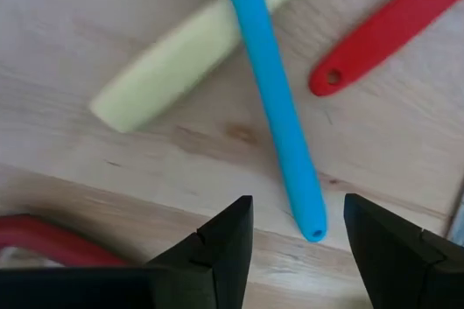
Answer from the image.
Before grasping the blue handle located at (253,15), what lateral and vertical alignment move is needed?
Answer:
0.016 m left and 0.067 m up.
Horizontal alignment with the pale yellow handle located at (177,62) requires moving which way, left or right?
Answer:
Left.
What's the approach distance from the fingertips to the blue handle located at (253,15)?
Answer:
Around 0.007 m.
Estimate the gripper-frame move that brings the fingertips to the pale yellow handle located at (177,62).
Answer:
0.044 m left, 0.052 m up and 0.013 m forward.
